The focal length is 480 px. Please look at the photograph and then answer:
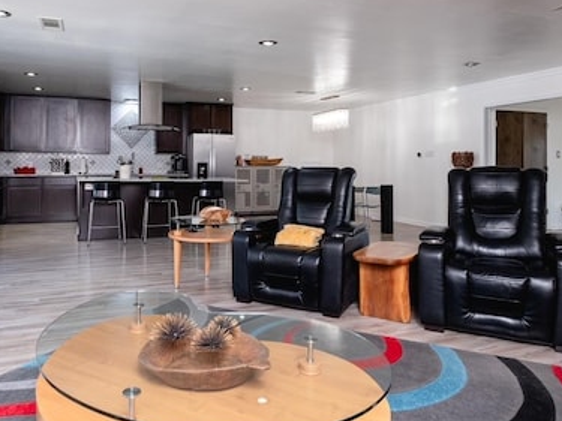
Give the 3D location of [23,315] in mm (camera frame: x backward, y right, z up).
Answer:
(-3333, -1871, -760)

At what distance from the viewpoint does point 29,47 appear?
15.9ft

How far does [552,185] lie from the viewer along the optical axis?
28.9 feet

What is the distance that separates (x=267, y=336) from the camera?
204cm

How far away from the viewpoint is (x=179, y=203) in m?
7.31

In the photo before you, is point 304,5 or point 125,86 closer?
point 304,5

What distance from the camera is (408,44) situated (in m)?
5.02

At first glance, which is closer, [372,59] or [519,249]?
[519,249]

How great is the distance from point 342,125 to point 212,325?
24.2 feet

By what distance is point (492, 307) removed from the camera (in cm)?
317

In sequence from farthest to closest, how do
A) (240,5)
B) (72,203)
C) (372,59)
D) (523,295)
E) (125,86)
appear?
1. (72,203)
2. (125,86)
3. (372,59)
4. (240,5)
5. (523,295)

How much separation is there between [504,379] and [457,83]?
18.8ft

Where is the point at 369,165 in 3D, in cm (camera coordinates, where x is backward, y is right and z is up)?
(-991, 178, 94)

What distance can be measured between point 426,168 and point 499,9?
4.71 meters

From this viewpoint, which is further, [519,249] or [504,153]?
[504,153]

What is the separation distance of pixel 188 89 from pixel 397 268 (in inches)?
214

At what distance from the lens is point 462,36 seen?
477 cm

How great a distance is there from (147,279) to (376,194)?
211 inches

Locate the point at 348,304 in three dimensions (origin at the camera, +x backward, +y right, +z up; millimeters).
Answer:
(-3766, 502, -714)

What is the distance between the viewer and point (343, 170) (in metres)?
4.22

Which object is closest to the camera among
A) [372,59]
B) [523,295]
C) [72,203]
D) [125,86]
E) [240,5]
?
[523,295]

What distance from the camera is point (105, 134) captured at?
8963 mm

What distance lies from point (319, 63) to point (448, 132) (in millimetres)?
3120
